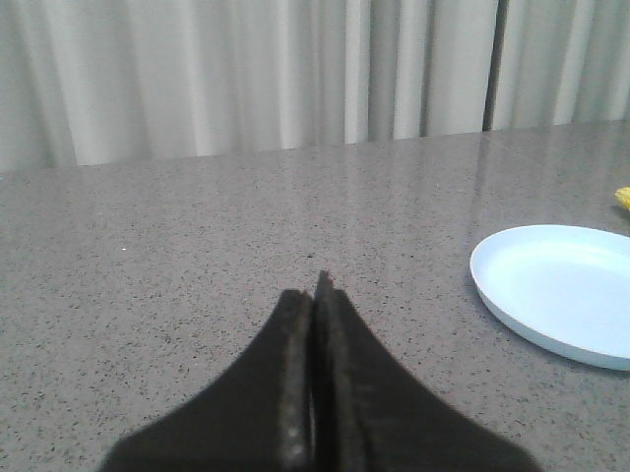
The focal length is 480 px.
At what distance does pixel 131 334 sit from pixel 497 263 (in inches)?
12.35

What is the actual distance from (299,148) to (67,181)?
0.336 m

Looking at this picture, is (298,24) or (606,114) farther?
(606,114)

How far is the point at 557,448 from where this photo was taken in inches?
10.73

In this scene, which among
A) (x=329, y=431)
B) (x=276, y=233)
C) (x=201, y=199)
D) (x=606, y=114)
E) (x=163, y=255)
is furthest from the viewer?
(x=606, y=114)

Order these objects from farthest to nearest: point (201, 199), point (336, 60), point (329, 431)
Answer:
point (336, 60)
point (201, 199)
point (329, 431)

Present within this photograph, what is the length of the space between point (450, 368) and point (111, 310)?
0.269 m

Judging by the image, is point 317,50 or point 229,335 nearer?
point 229,335

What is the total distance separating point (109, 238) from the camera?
0.512 metres

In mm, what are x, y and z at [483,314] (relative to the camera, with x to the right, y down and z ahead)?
(132, 79, 382)

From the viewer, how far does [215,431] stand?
62 mm

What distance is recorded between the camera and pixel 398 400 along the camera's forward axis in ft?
0.236

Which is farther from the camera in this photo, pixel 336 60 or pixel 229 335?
pixel 336 60

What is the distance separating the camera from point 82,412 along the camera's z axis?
30.4cm

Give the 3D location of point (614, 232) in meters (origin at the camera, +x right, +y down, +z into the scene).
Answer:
(0.306, 0.019, 0.499)

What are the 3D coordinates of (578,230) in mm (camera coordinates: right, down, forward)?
(249, 16, 461)

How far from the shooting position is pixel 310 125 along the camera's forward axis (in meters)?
0.781

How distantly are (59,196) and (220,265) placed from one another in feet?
0.971

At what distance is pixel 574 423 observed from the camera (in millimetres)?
287

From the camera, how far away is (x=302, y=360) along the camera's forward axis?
87 millimetres

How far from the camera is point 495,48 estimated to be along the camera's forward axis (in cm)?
79.5

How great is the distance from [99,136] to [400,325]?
54.4cm

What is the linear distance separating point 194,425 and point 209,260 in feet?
1.350
